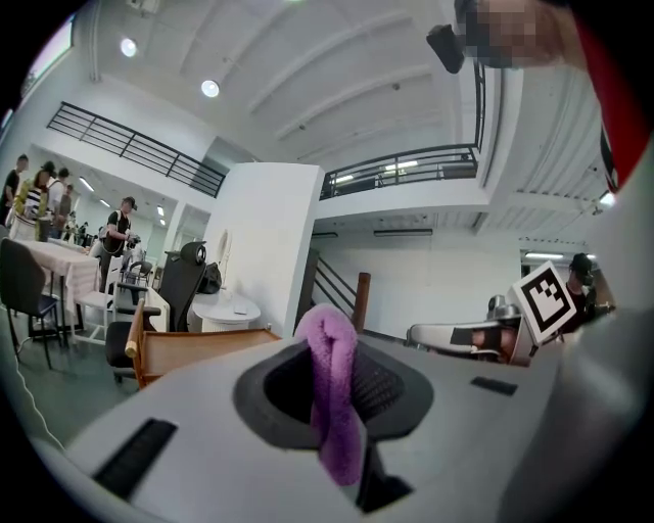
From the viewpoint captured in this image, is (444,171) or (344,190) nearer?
(444,171)

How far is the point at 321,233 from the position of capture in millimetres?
3806

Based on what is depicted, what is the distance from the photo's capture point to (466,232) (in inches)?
98.56

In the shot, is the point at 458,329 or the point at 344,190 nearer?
the point at 458,329

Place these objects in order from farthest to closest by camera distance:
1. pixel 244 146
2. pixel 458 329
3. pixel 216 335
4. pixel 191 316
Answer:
pixel 244 146 > pixel 191 316 > pixel 216 335 > pixel 458 329

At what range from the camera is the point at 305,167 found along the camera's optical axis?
1335 millimetres

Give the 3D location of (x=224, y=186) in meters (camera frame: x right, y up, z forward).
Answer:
(-2.672, 1.924, 3.348)

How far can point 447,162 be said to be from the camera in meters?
1.987

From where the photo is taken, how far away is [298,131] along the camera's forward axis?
4007 millimetres

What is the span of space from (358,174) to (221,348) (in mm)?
3437

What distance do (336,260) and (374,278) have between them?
3.547 feet

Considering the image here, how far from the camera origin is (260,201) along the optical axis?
169.2 centimetres

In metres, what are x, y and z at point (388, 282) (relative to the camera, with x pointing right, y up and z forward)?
(1.330, -0.480, 3.184)

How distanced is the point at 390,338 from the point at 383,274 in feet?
4.555

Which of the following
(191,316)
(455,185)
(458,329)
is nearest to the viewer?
(458,329)

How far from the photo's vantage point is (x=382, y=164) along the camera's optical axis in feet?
8.326

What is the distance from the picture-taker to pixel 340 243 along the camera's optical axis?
4012 millimetres

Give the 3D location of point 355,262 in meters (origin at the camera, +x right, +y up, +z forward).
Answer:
(0.675, -0.042, 3.699)

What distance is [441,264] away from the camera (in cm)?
268.2

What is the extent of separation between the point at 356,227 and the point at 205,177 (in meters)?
4.240

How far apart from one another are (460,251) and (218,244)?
172.28 inches

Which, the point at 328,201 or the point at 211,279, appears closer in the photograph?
the point at 211,279

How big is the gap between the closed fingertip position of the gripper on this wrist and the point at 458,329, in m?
0.136

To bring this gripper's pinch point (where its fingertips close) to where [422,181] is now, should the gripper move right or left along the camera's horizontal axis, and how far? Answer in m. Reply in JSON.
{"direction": "right", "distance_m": 1.569}

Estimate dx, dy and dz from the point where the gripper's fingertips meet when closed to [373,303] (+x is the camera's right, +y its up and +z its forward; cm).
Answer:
(101.1, -91.1, 314.6)

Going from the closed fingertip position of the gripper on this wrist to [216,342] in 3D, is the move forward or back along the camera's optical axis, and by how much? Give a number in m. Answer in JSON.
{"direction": "forward", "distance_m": 0.409}

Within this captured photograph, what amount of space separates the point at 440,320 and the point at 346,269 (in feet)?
7.664
